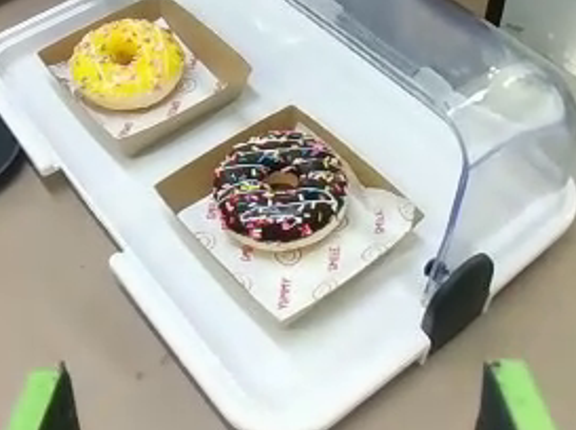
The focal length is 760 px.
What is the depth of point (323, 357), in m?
0.466
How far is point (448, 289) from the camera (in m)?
0.426
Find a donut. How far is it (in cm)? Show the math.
Pixel: (281, 184)
Edge pixels: (214, 191), (347, 191)
Apparent span = 347 - 214 = 133 px
Physical span: about 9.2 cm
Distance = focal length * physical span / apparent span = 760 * 9.2 / 133 = 52.6 cm
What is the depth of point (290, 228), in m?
0.503
